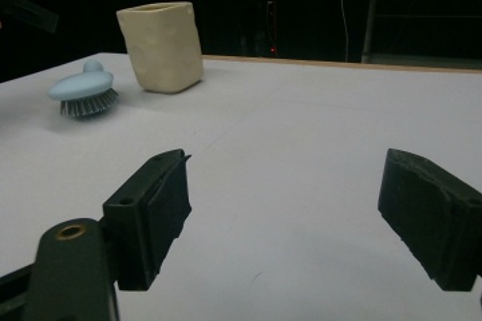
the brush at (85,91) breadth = 0.05m
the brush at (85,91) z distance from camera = 0.33m
